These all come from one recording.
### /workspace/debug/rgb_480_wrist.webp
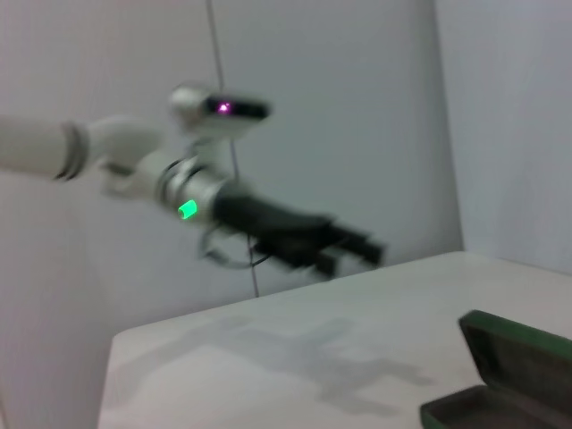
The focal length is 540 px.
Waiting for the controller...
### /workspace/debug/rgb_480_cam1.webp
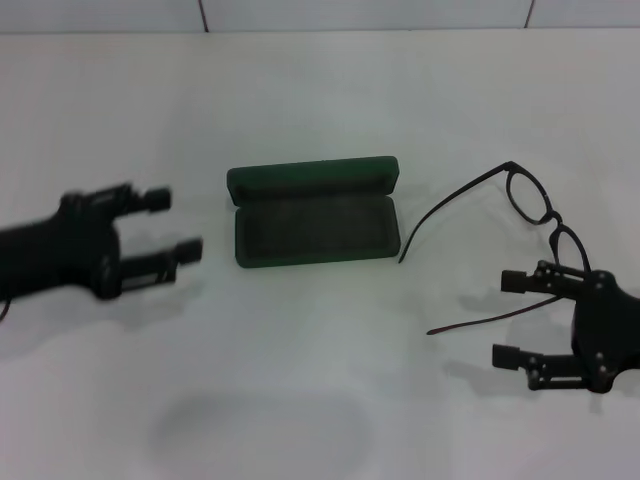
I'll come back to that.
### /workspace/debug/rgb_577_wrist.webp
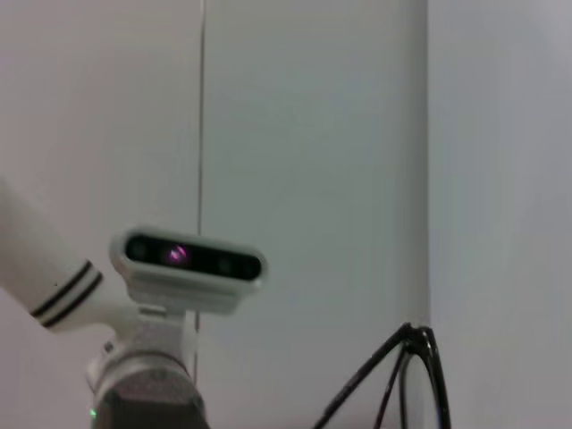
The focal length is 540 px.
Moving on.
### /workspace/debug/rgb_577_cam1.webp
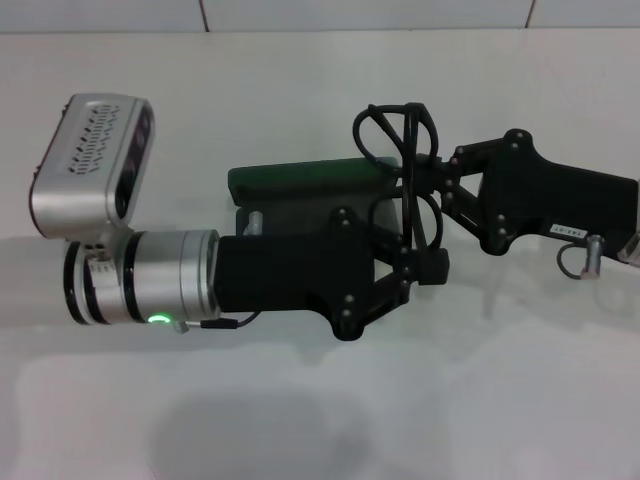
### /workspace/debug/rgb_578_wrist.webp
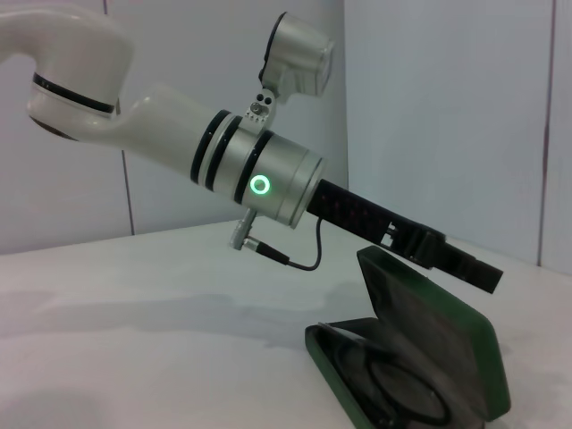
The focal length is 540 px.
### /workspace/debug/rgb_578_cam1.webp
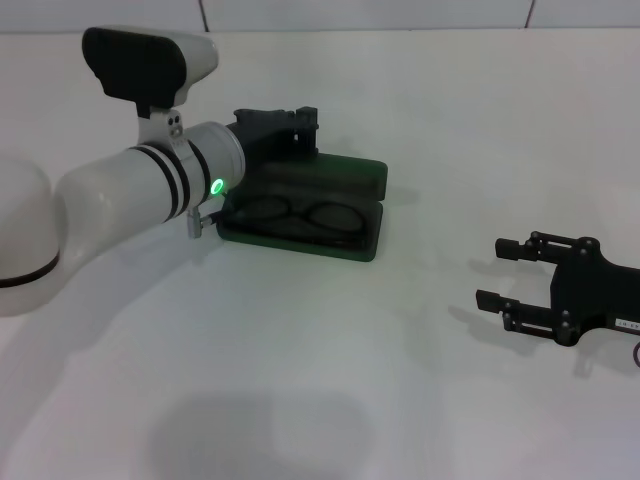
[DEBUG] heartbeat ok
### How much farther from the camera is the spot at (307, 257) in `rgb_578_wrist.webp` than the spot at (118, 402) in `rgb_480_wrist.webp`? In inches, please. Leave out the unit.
4.9

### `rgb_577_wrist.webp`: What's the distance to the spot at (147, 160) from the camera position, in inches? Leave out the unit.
30.8

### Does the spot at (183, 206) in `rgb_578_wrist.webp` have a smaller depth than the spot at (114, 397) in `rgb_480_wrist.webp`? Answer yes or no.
No

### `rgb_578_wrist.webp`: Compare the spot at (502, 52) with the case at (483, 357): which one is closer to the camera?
case at (483, 357)

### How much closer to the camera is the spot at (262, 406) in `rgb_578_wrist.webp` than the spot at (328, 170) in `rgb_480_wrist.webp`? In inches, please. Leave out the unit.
20.5

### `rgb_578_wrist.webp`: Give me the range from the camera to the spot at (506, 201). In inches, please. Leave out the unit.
26.6

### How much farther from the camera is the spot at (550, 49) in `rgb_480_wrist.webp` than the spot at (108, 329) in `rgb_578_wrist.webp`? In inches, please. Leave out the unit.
6.9

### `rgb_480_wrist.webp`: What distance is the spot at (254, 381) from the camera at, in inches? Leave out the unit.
23.6

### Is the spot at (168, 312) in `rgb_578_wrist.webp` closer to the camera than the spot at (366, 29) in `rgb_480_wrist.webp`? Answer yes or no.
Yes

